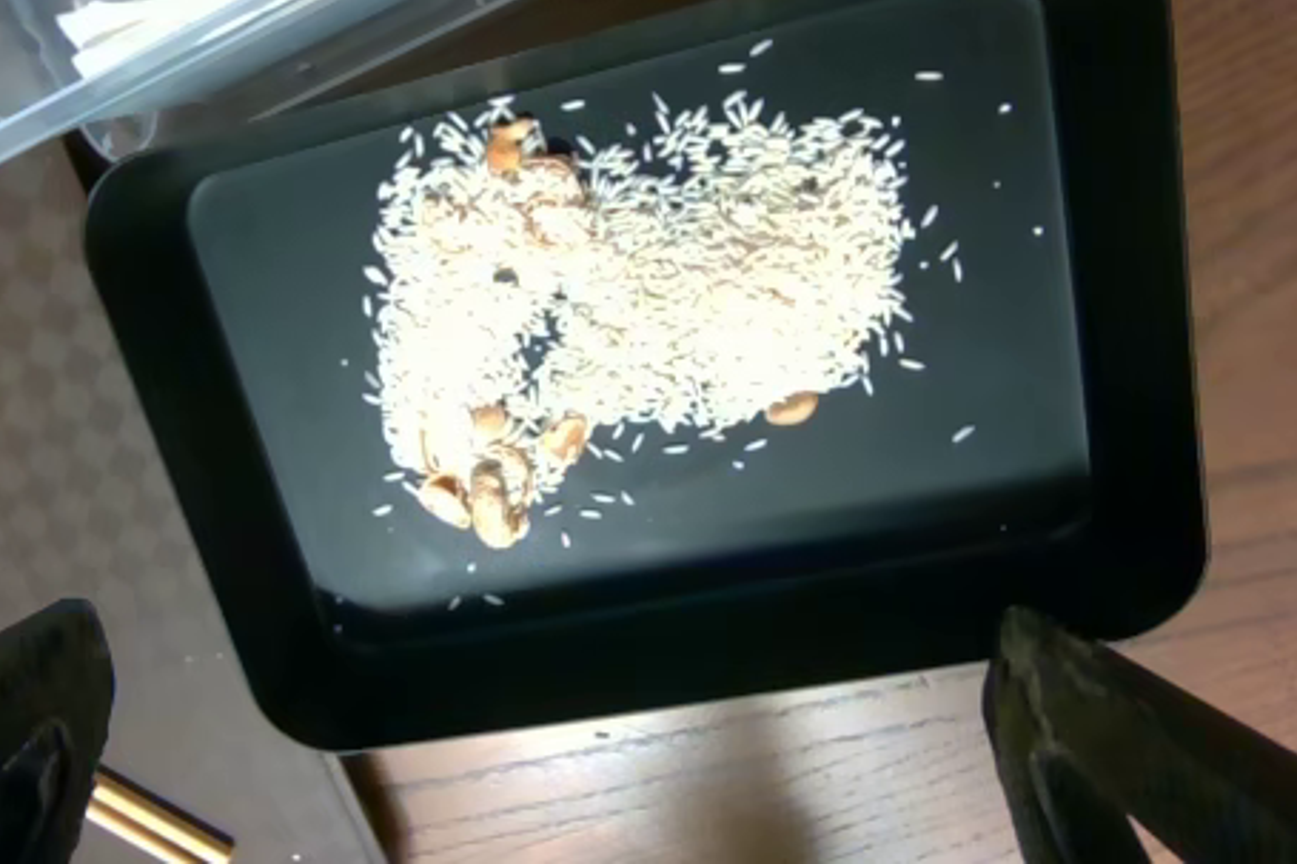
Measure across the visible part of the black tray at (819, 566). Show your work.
Physical span ≈ 27.4 cm
Edges: (181, 496), (1182, 255)
Span in pixels = √((1182 - 181)² + (496 - 255)²) = 1030 px
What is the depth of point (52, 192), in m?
0.284
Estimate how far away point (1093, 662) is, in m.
0.080
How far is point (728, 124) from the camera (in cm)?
25.6
